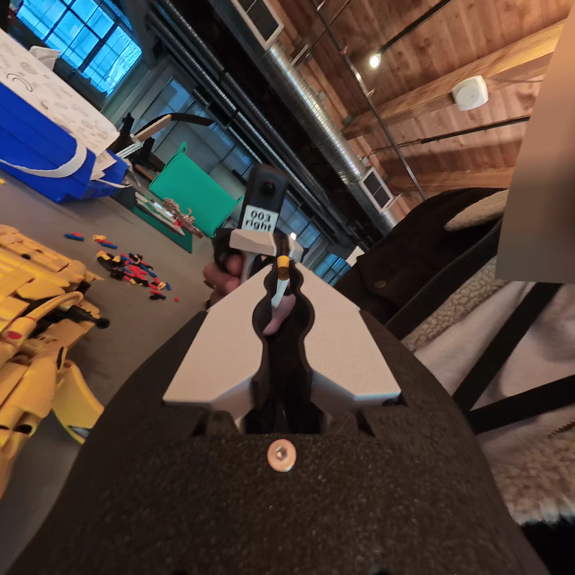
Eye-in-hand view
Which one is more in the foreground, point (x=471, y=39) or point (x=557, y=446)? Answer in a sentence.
Between point (x=471, y=39) and point (x=557, y=446), the one that comes first in depth is point (x=557, y=446).
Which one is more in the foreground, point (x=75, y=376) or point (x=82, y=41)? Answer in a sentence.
Between point (x=75, y=376) and point (x=82, y=41), the one that comes first in depth is point (x=75, y=376).
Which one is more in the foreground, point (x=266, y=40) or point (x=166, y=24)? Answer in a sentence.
Between point (x=266, y=40) and point (x=166, y=24), the one that comes first in depth is point (x=266, y=40).
